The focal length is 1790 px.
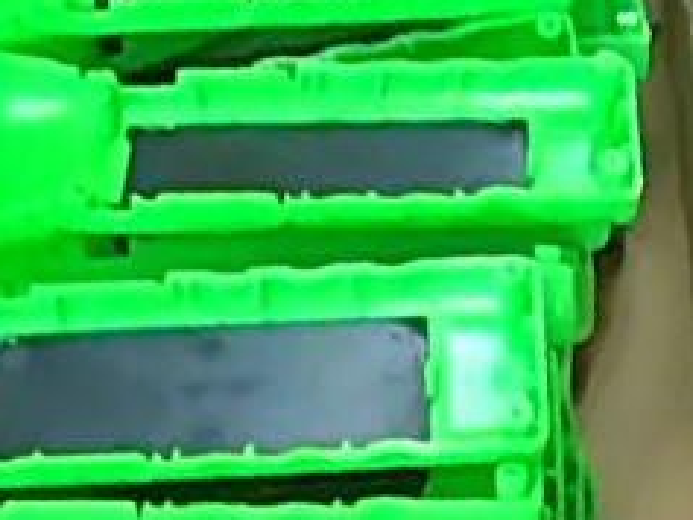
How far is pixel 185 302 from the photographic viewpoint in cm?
37.8

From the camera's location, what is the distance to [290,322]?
0.382 m

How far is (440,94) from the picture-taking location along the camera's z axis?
41.7 cm

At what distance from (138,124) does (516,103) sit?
0.088 meters

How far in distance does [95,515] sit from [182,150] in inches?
4.00

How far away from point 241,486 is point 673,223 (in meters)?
0.227

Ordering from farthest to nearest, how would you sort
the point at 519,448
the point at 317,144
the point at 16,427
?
the point at 317,144
the point at 16,427
the point at 519,448

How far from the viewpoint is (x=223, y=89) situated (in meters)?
0.414

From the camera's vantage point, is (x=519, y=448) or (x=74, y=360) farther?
(x=74, y=360)

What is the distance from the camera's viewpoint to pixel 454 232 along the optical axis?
39.1 cm

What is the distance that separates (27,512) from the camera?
0.360 meters

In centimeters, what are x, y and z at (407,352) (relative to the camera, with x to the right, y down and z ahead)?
(1.3, 1.9, 37.6)

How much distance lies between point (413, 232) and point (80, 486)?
0.294 feet

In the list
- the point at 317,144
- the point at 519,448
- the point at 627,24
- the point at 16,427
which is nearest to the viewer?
the point at 519,448

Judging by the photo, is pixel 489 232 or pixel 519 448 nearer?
pixel 519 448

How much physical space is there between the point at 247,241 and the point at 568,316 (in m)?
0.073

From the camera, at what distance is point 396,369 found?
0.375 m

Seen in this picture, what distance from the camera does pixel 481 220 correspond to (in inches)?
15.28

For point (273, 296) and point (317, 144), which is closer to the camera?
point (273, 296)

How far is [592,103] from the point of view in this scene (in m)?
0.409

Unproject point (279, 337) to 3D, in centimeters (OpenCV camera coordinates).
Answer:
(-1.4, 1.6, 38.0)

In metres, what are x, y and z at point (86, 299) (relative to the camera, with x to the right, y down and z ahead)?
(-0.053, 0.008, 0.378)

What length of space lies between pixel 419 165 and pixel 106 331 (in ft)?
0.279
